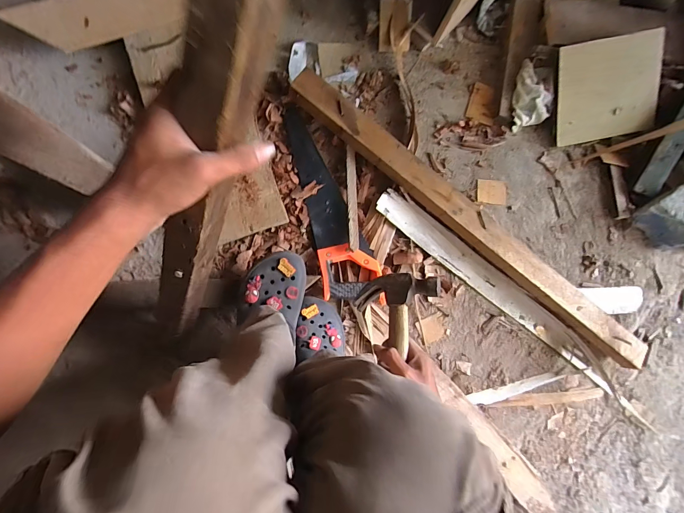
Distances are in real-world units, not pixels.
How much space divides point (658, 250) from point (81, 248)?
1.075 m

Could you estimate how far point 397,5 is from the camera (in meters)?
0.710

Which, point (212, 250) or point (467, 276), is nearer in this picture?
point (212, 250)

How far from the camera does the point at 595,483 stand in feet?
2.509

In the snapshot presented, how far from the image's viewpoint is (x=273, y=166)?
26.45 inches

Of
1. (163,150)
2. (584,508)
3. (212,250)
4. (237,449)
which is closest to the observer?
(237,449)

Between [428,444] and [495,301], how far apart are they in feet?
2.073

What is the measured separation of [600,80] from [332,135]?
0.592 metres

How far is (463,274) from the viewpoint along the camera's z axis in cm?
72.7

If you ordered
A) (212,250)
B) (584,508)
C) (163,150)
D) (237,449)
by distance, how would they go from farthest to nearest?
(584,508) > (212,250) > (163,150) > (237,449)

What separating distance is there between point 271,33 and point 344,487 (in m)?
0.281

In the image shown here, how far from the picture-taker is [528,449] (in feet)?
2.398

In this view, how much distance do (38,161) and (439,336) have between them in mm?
707

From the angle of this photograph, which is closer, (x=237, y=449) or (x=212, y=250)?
(x=237, y=449)

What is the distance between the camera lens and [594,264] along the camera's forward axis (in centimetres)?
76.7

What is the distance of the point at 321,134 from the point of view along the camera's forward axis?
2.316 ft

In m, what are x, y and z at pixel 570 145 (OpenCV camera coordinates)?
(0.531, -0.259, 0.788)

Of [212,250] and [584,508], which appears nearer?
[212,250]

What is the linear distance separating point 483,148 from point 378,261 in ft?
1.191

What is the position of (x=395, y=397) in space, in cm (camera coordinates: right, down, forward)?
(3.1, 8.3, 19.9)

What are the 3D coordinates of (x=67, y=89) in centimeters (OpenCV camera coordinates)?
(-53.3, -32.5, 65.7)

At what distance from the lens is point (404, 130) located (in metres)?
0.747

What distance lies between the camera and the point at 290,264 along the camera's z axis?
56.9cm
